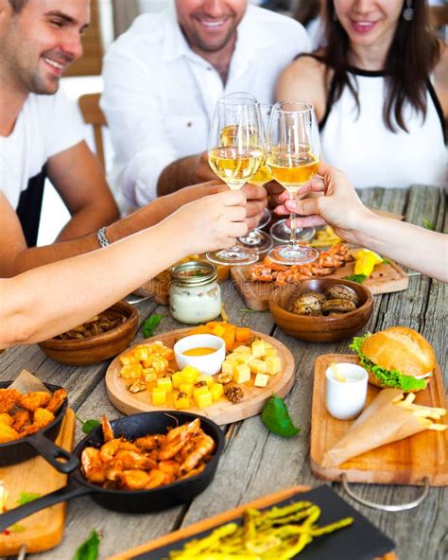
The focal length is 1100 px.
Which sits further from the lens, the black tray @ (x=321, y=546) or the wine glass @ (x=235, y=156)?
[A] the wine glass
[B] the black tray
A

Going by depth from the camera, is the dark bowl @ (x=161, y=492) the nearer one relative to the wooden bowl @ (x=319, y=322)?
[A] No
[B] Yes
B

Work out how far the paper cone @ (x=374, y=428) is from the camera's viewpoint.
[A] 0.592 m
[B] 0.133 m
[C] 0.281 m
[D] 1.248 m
D

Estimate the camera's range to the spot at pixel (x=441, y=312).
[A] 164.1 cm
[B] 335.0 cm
A

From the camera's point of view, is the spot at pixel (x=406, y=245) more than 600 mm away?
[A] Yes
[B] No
A

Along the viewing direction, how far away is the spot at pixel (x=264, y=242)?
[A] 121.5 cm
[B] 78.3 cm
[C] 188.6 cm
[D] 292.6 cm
C

